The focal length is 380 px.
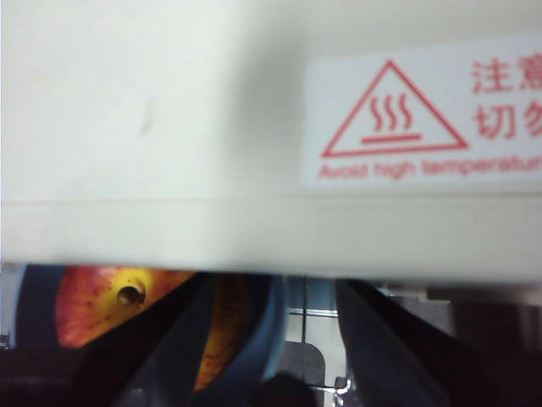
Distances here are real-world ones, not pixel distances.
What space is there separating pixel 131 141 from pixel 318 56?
38mm

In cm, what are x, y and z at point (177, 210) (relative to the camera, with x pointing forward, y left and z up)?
(7.0, 1.8, -0.2)

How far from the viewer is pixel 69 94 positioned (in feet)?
0.26

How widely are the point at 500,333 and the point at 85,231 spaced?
9.6 cm

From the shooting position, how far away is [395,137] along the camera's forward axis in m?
0.06

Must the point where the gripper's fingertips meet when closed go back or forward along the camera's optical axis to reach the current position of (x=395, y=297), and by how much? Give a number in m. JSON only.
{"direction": "forward", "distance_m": 0.098}

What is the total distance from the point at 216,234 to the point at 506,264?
4.5 cm

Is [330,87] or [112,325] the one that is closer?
[330,87]

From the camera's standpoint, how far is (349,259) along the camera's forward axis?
0.06 meters

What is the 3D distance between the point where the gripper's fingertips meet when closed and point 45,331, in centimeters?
10.7

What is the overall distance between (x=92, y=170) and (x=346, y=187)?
0.163ft

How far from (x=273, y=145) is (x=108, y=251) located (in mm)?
37

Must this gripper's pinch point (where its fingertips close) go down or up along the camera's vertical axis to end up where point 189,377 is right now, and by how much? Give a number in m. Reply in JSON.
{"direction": "down", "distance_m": 0.021}

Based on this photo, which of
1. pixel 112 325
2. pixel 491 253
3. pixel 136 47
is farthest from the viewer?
pixel 112 325

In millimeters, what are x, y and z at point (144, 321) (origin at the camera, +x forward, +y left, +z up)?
(90, 31, -28)

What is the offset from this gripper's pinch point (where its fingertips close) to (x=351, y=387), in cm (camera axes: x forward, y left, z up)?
(6.7, -3.8, -7.1)

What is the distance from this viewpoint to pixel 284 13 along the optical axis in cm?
6.7

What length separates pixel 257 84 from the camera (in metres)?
0.07

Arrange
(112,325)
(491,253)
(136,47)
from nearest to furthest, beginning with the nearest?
(491,253) < (136,47) < (112,325)

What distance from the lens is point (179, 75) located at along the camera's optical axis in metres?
0.07

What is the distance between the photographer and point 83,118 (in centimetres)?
7.8

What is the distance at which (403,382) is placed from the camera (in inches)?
3.23

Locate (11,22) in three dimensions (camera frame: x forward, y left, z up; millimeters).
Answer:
(85, 60, 40)

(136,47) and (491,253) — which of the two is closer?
(491,253)

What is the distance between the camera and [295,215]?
0.06m

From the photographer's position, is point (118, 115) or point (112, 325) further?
point (112, 325)

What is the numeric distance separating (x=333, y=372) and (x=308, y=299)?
4.0 cm
